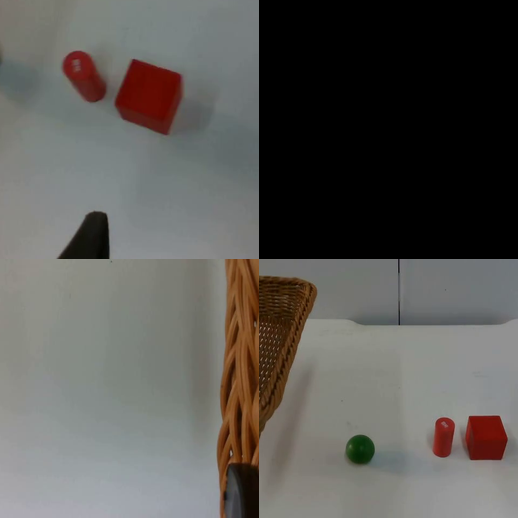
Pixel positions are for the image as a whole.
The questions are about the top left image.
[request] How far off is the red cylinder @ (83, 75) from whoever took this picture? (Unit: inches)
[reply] I'd say 13.3 in.
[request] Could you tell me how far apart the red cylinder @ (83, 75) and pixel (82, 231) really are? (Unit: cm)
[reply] Looks like 25.2 cm.
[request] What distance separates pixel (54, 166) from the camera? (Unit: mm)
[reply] 382 mm or so.
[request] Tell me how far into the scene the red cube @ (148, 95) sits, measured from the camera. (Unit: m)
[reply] Its depth is about 0.337 m.
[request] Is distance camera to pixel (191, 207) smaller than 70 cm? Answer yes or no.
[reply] Yes
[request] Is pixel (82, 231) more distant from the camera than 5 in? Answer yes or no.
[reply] No
